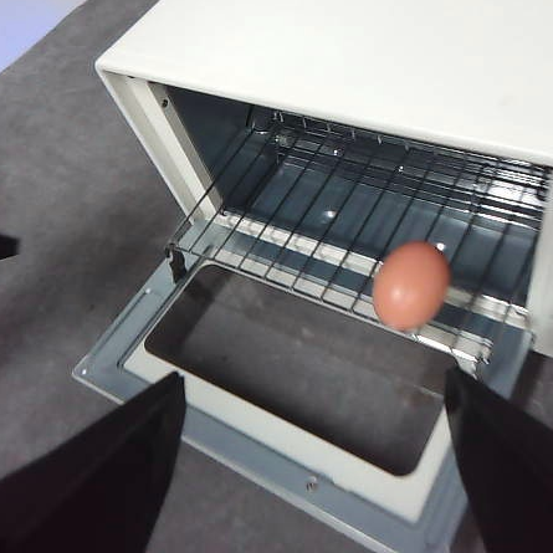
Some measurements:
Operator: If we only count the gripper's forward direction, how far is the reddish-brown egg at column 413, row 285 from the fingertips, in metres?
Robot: roughly 0.207 m
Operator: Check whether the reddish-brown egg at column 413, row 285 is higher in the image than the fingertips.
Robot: yes
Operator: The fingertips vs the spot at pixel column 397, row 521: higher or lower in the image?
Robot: higher
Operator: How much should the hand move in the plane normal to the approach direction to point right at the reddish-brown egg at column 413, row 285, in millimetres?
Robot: right: 60 mm / down: 70 mm
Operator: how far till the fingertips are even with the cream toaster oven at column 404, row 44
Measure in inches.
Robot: roughly 8.7 in
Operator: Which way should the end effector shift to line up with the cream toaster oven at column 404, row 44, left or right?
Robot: right
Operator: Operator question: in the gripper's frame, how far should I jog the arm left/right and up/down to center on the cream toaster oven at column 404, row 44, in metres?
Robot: right: 0.048 m / up: 0.068 m
